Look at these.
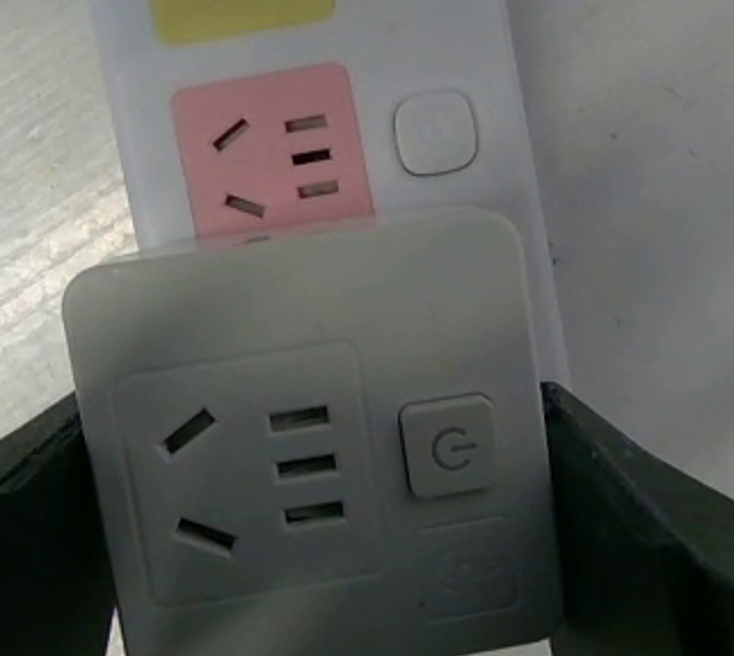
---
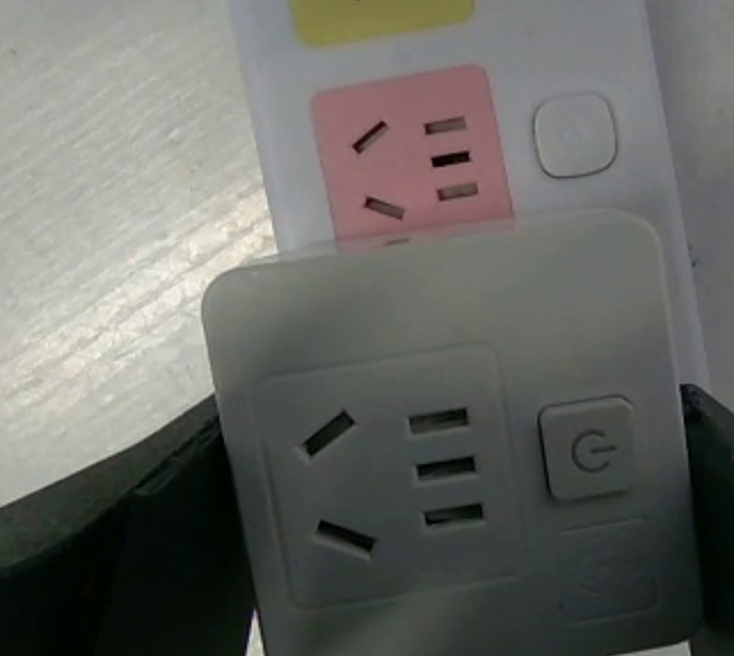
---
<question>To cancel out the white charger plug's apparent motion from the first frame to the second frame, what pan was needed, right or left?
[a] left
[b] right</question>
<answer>b</answer>
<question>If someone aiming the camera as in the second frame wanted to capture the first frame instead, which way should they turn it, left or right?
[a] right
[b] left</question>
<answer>a</answer>
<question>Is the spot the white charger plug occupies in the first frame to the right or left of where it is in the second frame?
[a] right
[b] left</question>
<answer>b</answer>
